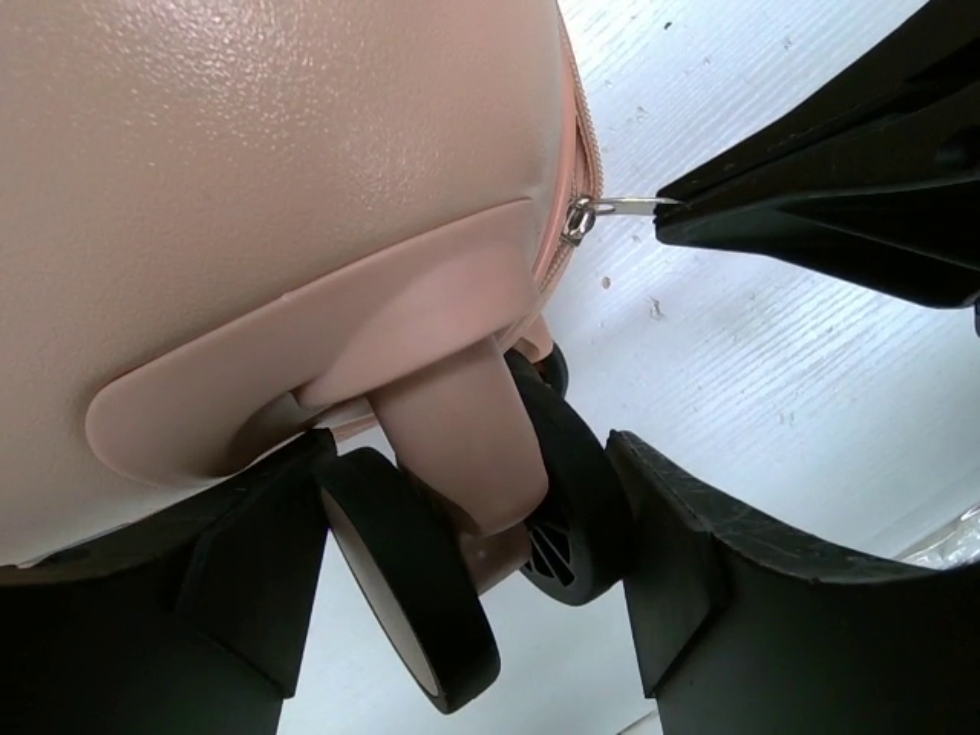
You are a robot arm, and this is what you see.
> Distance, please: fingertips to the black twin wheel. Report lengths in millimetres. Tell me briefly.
It measures 55 mm.
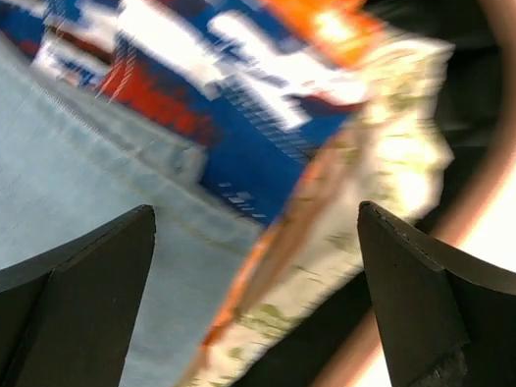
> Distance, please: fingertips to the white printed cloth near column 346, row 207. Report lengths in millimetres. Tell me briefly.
It measures 67 mm.
